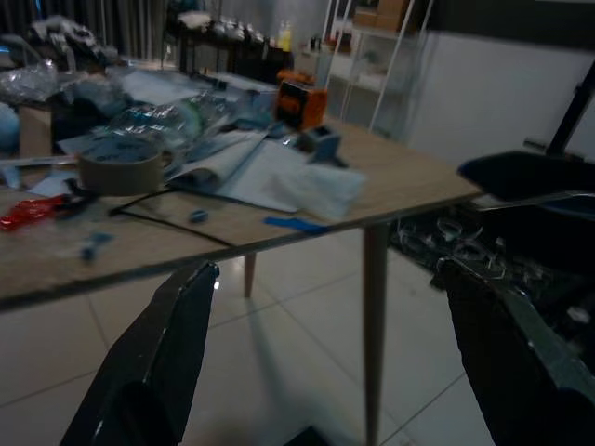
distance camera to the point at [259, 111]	68 centimeters.
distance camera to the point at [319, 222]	41 centimeters.
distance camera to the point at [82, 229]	32 centimeters.
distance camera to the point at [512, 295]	8 centimeters.
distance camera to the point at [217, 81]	74 centimeters.
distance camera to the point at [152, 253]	31 centimeters.
